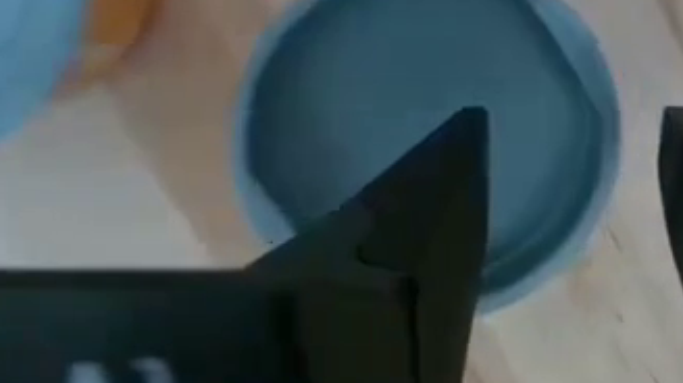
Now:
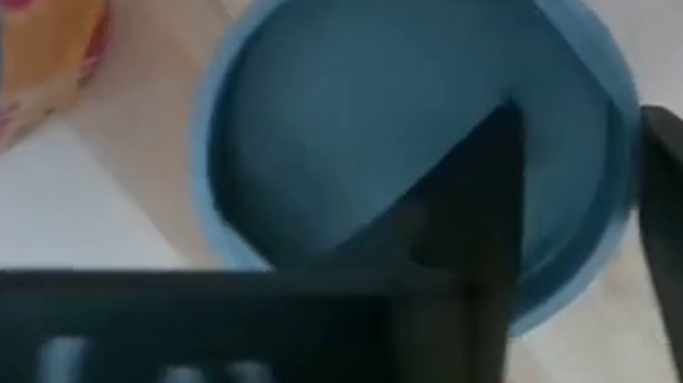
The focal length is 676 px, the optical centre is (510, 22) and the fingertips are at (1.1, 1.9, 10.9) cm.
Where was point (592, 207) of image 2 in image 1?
[569, 202]
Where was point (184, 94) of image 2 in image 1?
[223, 78]
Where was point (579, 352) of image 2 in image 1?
[540, 344]
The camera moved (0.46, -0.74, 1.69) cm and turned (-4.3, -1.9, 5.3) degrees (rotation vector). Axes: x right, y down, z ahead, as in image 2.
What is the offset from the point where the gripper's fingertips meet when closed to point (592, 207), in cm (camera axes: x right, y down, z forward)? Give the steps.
Same point in image 1: (569, 202)
Lens distortion: small
With the camera's turn undone = (569, 202) rotated by (4.3, 1.9, -5.3) degrees = (604, 142)
Shift in y = 142 - 207 = -65 px
Pixels from centre = 142 - 22 = 120 px
Depth = (focal length * move down - pixels from centre * move ahead) / shift = (676 * (-0.74) - 120 * 1.69) / (-65) = (-500.24 - 202.8) / (-65) = -703.04 / (-65) = 10.8 cm
Right of the camera = (x - centre x) * depth / focal length = (592 - 510) * 10.8 / 676 = 1.3 cm
Down from the camera = (y - centre y) * depth / focal length = (207 - 22) * 10.8 / 676 = 3.0 cm
Offset = (right, down, depth) - fingertips = (1.3, 3.0, 10.8) - (1.1, 1.9, 10.9) = (0.2, 1.1, -0.1) cm
Between the fingers? yes
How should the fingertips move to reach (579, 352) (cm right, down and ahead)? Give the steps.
Same point in image 1: (540, 344)
Lens distortion: small
With the camera's turn undone = (540, 344) rotated by (4.3, 1.9, -5.3) degrees = (588, 280)
Shift in y = 280 - 352 = -72 px
Pixels from centre = 280 - 22 = 258 px
Depth = (focal length * move down - pixels from centre * move ahead) / shift = (676 * (-0.74) - 258 * 1.69) / (-72) = (-500.24 - 436.02) / (-72) = -936.26 / (-72) = 13.0 cm
Right of the camera = (x - centre x) * depth / focal length = (579 - 510) * 13.0 / 676 = 1.3 cm
Down from the camera = (y - centre y) * depth / focal length = (352 - 22) * 13.0 / 676 = 6.3 cm
Offset = (right, down, depth) - fingertips = (1.3, 6.3, 13.0) - (1.1, 1.9, 10.9) = (0.2, 4.4, 2.1) cm
Between the fingers? no
